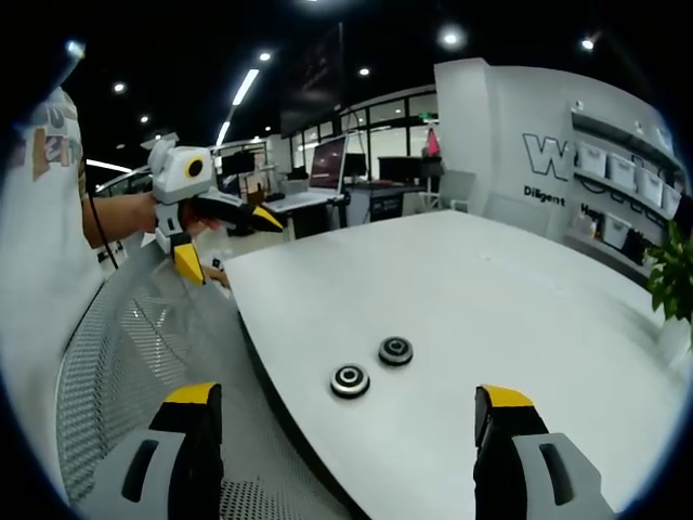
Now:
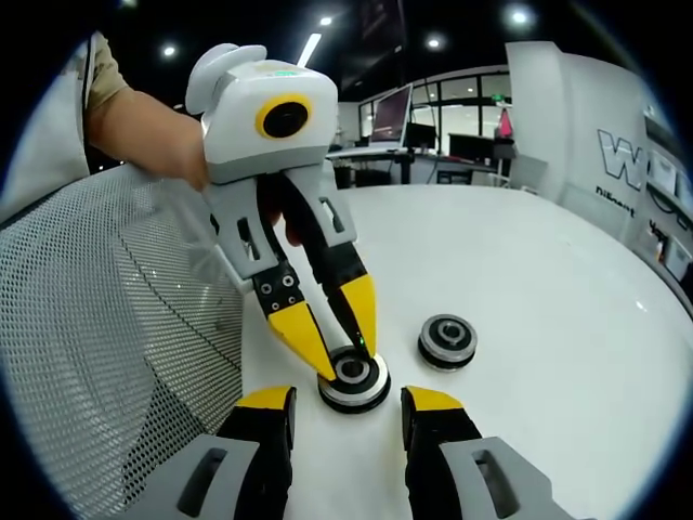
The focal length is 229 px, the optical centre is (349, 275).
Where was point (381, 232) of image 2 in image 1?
[336, 282]
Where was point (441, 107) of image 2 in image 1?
[369, 131]
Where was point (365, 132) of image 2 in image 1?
[297, 163]
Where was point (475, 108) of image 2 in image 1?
[403, 129]
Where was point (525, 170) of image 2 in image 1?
[454, 184]
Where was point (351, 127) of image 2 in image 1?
[283, 160]
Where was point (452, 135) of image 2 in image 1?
[381, 159]
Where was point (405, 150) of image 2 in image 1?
[342, 196]
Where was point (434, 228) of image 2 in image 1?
[375, 271]
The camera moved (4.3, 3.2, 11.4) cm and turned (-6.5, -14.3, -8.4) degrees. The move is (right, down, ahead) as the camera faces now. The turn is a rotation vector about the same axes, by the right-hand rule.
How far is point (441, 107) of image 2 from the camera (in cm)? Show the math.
Match in image 1: (369, 131)
Lens distortion: too large to triangulate
Depth ≈ 280.8 cm
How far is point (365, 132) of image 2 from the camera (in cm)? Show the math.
Match in image 1: (297, 163)
Lens distortion: too large to triangulate
Depth ≈ 424.0 cm
